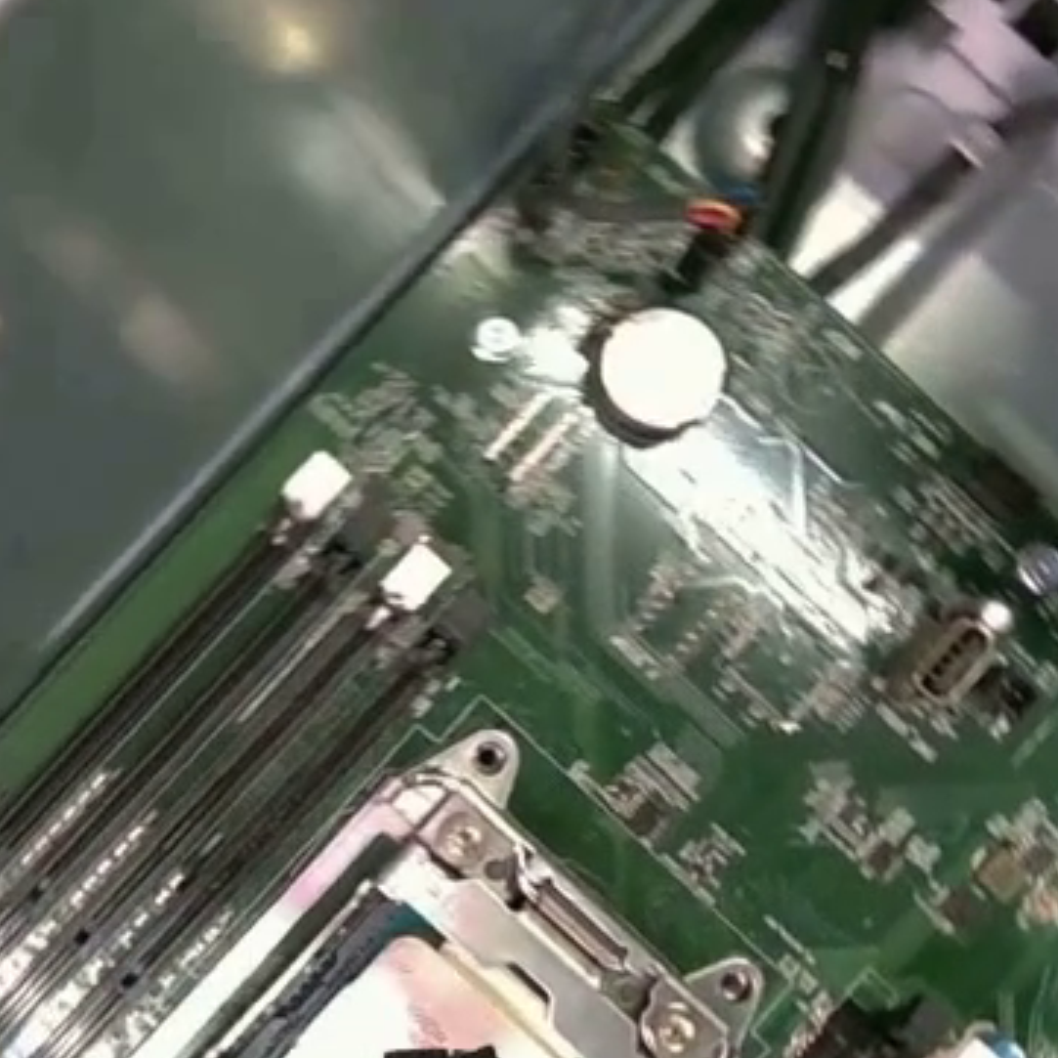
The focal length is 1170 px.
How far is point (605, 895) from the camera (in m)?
0.193
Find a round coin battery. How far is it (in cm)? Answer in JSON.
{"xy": [655, 367], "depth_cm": 18.9}
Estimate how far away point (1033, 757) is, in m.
0.196
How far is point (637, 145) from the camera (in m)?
0.196
